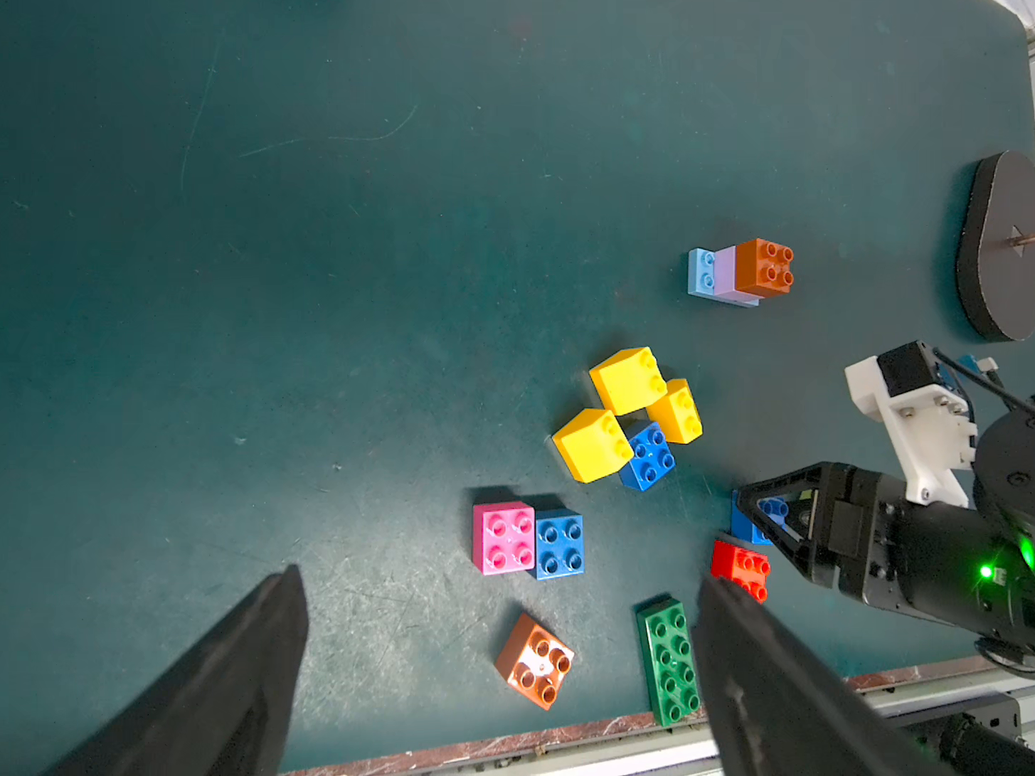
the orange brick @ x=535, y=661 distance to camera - 267 mm
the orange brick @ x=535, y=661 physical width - 37 mm
